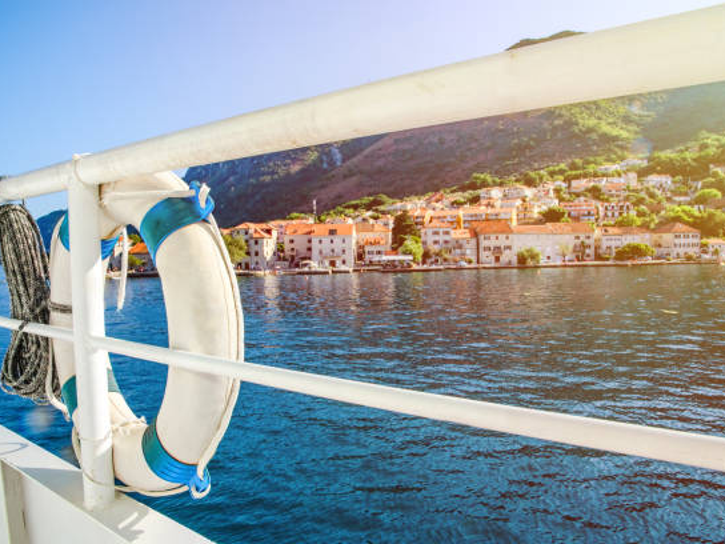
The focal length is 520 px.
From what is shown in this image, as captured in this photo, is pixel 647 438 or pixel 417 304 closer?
pixel 647 438

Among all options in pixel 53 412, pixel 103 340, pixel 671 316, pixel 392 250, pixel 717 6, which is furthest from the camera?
pixel 392 250

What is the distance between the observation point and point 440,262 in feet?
168

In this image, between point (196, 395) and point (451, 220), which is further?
point (451, 220)

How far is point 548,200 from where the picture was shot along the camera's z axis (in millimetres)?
55969

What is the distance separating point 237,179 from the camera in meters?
71.0

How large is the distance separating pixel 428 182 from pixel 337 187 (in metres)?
11.4

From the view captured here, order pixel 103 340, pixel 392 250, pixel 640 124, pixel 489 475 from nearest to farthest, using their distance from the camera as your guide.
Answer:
pixel 103 340
pixel 489 475
pixel 392 250
pixel 640 124

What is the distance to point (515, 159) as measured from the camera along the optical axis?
202ft

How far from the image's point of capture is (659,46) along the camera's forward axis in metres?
0.28

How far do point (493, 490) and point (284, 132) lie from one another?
23.0 feet

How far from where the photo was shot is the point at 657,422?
34.3ft

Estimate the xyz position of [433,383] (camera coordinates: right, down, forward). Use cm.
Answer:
(166, 260, 1206)

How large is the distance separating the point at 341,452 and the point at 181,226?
23.5 feet

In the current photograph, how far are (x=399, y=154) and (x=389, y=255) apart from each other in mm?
21035

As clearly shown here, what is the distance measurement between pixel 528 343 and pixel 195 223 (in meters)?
18.8

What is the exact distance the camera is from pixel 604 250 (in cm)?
5050

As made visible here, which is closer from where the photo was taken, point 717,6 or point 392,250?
point 717,6

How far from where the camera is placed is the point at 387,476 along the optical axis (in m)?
6.46

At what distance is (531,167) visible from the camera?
61.9 metres

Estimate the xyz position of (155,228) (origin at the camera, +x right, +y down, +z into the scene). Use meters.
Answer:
(-0.28, -0.06, 0.70)

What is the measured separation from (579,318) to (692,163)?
4010 centimetres

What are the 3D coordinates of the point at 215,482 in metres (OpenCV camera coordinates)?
(-1.71, 2.44, 5.99)
